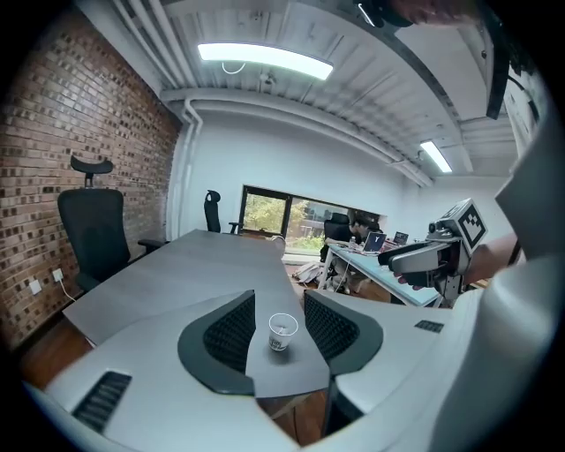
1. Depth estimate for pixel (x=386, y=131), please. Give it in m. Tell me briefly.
Its depth is about 1.96 m.
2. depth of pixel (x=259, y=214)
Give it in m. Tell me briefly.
Roughly 2.58 m from the viewpoint.
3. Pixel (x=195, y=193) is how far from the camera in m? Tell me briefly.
Looks like 1.99 m.
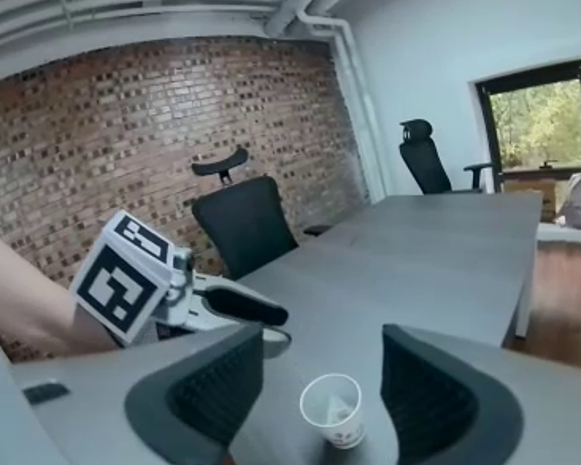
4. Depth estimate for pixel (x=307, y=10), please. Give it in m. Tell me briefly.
Its depth is about 1.62 m.
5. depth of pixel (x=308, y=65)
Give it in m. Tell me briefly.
Roughly 2.13 m from the viewpoint.
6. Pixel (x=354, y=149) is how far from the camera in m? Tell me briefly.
Looks like 2.50 m.
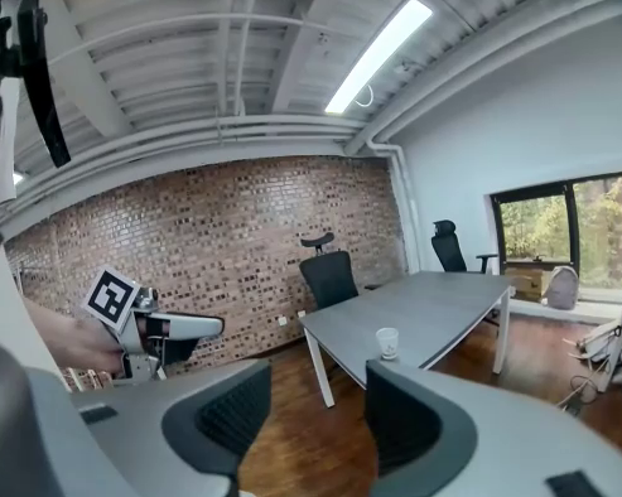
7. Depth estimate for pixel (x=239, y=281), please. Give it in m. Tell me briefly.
Its depth is about 2.04 m.
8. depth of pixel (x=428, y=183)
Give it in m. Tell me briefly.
Roughly 2.26 m from the viewpoint.
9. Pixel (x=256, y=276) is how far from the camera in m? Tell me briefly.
Looks like 2.11 m.
